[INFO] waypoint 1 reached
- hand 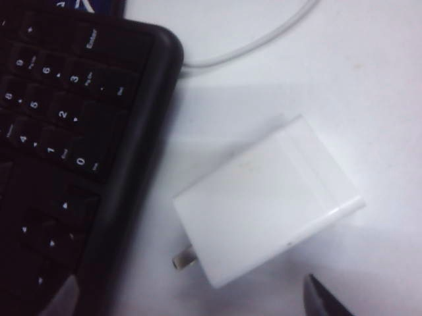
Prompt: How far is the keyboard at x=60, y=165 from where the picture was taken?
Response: roughly 14.9 centimetres

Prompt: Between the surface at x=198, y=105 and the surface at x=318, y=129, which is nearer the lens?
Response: the surface at x=318, y=129

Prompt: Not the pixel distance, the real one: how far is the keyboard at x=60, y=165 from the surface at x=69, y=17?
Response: roughly 8.0 centimetres

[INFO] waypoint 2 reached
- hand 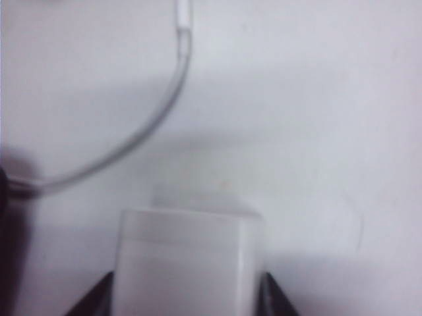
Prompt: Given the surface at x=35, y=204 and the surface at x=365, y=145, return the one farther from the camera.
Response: the surface at x=35, y=204

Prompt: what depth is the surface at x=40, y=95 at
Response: roughly 14.6 centimetres

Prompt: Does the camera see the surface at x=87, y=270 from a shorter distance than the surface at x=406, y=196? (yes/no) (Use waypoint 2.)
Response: no

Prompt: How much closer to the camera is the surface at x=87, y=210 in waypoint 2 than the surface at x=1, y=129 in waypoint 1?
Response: 2.9 centimetres

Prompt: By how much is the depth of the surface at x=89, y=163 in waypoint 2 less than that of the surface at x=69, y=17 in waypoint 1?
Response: 2.8 centimetres

